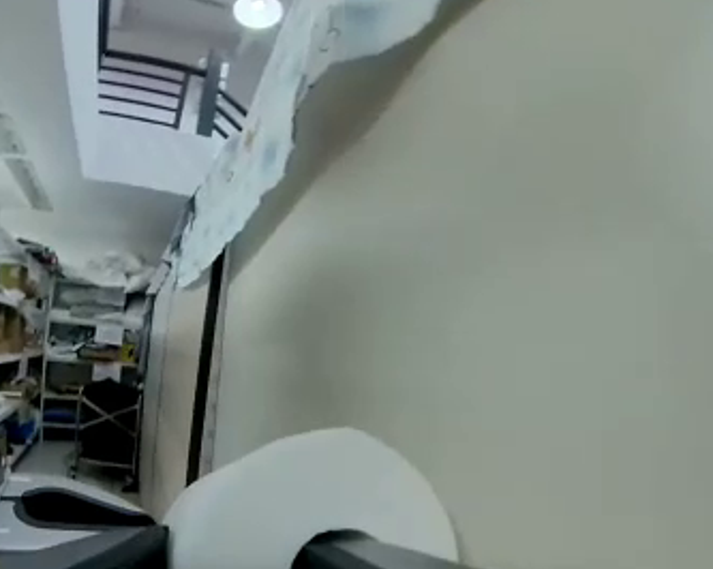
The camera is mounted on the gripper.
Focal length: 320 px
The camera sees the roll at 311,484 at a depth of 8 cm.
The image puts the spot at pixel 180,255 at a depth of 117 cm.
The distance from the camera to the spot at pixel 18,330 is 156 cm.
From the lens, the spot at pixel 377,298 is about 21 cm away.
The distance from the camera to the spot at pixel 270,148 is 40 cm.
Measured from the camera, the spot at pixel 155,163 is 232 cm away.
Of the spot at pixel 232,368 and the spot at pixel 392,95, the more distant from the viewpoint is the spot at pixel 232,368.
